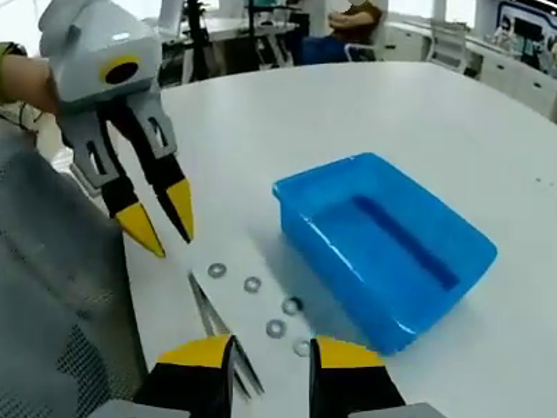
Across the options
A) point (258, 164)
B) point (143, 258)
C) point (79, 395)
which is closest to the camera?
point (79, 395)

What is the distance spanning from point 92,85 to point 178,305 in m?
0.173

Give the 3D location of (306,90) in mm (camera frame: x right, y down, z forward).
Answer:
(63, -256, 598)

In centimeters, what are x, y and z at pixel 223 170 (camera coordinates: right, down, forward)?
(-6.8, -4.7, 35.8)

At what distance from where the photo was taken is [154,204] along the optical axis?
310 mm

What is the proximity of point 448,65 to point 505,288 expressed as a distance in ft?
9.046

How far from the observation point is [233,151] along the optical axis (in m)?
0.395

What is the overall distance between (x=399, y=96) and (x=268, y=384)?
2.074 ft

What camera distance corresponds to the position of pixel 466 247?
206 mm

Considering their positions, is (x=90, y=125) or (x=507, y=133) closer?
(x=90, y=125)

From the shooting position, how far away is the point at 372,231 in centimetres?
27.2

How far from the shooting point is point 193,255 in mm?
256

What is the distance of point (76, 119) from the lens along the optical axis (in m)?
0.163

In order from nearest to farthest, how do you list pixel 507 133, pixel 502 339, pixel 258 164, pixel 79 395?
pixel 79 395, pixel 502 339, pixel 258 164, pixel 507 133

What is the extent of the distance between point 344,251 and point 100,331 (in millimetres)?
228

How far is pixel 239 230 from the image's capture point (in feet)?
0.920

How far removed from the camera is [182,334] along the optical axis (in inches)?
7.73

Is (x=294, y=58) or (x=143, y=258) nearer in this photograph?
(x=143, y=258)

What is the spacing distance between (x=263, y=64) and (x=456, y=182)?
91.53 inches

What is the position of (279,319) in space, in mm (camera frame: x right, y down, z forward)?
(1, 83, 210)

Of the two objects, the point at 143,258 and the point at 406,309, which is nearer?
the point at 406,309

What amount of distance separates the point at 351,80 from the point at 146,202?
577mm

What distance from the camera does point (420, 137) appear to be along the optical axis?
0.434 m
